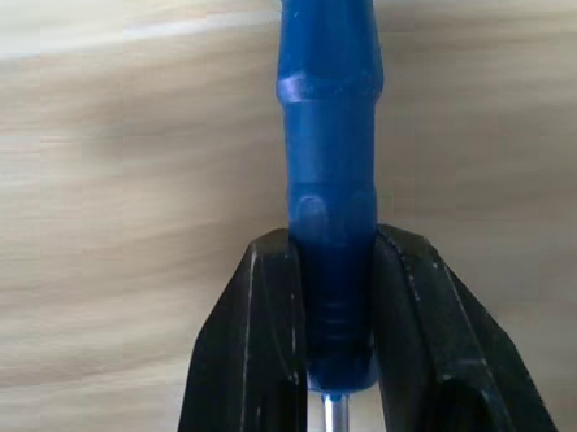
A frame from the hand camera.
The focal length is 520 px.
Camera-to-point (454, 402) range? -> about 63 mm
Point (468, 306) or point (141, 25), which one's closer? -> point (468, 306)
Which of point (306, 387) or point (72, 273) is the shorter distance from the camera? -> point (306, 387)
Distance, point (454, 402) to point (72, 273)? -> about 95 mm
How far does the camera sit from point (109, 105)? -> about 127 mm
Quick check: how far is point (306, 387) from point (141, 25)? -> about 102 mm
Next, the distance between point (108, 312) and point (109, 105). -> about 51 mm
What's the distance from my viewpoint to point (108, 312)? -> about 123 mm
